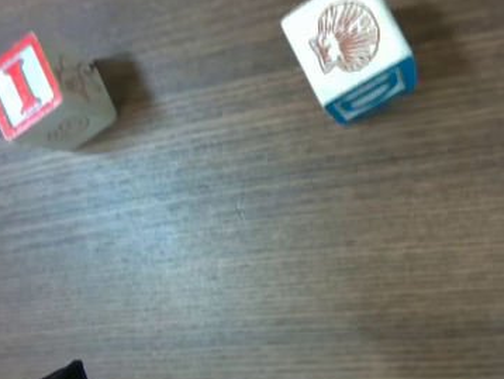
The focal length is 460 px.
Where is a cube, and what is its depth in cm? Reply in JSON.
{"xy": [342, 30], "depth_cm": 13.4}
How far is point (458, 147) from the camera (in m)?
0.15
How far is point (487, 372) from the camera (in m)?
0.15
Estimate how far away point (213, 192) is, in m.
0.18
